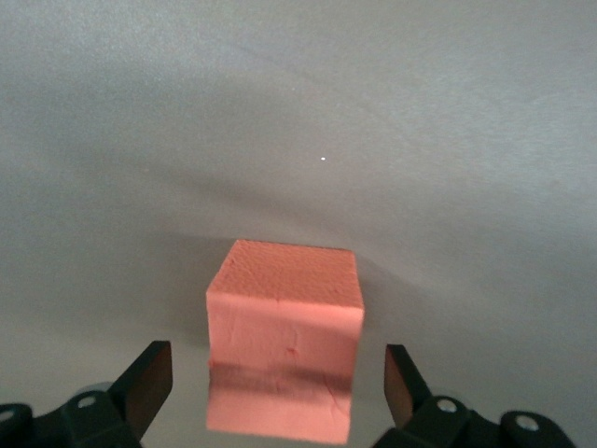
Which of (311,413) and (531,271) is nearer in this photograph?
(311,413)

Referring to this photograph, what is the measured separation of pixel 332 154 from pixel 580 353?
0.535 feet

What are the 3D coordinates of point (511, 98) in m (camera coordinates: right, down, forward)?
(0.090, -0.055, 0.153)

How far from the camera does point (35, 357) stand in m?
0.207

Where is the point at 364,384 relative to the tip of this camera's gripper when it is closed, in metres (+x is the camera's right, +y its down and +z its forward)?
(0.045, 0.023, 0.033)

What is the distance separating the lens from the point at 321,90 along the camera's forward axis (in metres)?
0.157

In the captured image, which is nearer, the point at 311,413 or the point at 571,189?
the point at 311,413

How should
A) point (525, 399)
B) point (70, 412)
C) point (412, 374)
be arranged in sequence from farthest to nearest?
point (525, 399) → point (412, 374) → point (70, 412)

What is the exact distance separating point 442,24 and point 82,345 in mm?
242

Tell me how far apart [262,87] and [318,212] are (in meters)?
0.061

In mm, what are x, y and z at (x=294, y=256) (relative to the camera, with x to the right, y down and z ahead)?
(-3, 13, 164)

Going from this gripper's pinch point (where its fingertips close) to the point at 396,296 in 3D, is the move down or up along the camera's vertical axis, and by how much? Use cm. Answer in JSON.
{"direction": "up", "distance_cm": 2.8}

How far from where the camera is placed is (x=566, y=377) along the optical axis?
0.188m

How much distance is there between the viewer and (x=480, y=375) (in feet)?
0.626

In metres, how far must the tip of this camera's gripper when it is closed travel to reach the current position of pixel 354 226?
0.073

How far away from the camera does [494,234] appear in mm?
170

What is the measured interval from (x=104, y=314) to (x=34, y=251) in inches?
1.90

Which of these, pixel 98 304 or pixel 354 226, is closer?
pixel 354 226

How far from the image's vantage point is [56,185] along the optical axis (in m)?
0.177

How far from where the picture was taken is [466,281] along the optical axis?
0.177 metres

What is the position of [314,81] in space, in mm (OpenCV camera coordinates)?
(6, -63, 156)

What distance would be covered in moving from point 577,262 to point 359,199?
0.109m

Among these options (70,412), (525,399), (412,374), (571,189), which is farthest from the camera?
(525,399)

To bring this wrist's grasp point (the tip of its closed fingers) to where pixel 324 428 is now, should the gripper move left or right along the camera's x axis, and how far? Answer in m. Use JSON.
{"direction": "right", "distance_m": 0.019}

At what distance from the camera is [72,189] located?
177 millimetres

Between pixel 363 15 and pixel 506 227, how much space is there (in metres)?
0.114

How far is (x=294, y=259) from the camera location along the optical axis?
0.525ft
